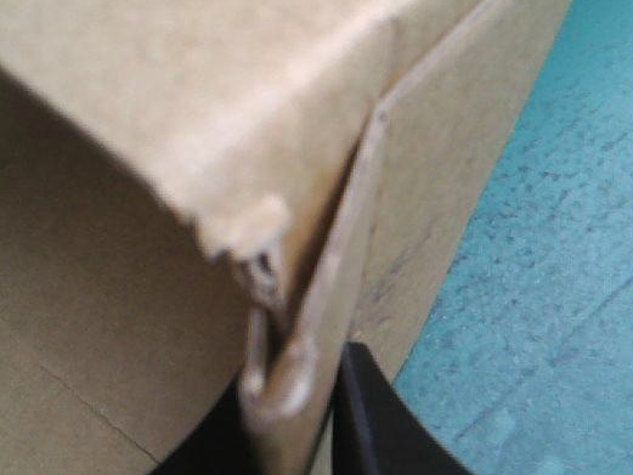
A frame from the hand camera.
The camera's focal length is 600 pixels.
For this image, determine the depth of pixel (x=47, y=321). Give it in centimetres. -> 22.2 centimeters
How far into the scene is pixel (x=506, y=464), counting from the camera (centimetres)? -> 22.4 centimeters
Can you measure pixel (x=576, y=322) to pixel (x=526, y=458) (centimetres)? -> 5.8 centimeters
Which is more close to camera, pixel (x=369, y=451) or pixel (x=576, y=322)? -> pixel (x=369, y=451)
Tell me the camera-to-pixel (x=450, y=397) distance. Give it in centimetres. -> 23.5 centimeters
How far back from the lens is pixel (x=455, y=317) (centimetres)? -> 24.9 centimeters
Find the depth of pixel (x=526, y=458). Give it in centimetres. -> 22.4 centimeters
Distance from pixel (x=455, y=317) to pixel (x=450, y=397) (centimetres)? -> 3.2 centimeters
